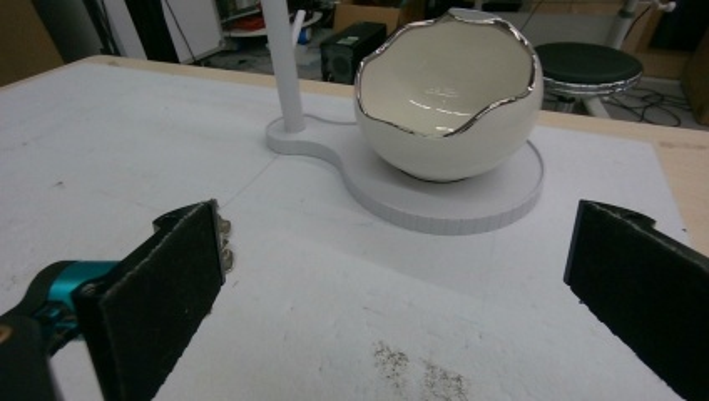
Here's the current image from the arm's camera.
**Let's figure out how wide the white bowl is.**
~12.5cm

